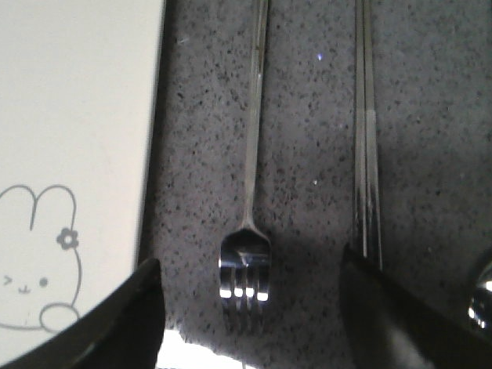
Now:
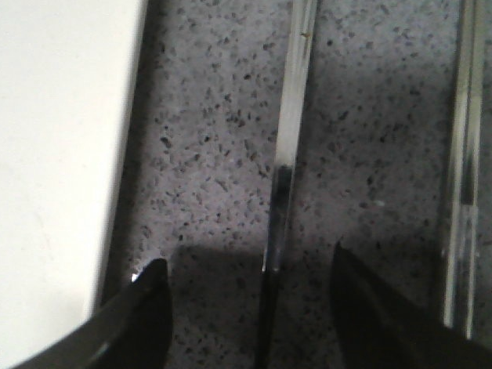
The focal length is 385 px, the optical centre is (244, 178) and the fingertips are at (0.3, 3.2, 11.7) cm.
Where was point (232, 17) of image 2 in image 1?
[217, 18]
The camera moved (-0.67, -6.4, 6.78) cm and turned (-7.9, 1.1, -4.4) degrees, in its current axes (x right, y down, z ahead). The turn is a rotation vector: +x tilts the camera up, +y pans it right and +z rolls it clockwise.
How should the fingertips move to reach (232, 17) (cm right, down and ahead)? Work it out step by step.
Same point in image 1: (217, 18)
Lens distortion: small
Without the rotation = (217, 18) rotated by (7.9, -1.1, 4.4) degrees = (223, -51)
Shift in y = -51 - 17 = -68 px
Pixels from centre = -51 - 178 = -229 px
Depth = (focal length * move down - pixels from centre * move ahead) / shift = (385 * (-6.4) - (-229) * 6.78) / (-68) = (-2464 - (-1552.62)) / (-68) = -911.38 / (-68) = 13.4 cm
Right of the camera = (x - centre x) * depth / focal length = (232 - 244) * 13.4 / 385 = -0.4 cm
Down from the camera = (y - centre y) * depth / focal length = (17 - 178) * 13.4 / 385 = -5.6 cm
Offset = (right, down, depth) - fingertips = (-0.4, -5.6, 13.4) - (0.3, 3.2, 11.7) = (-0.7, -8.8, 1.7) cm
Is that point where the fingertips would close? no
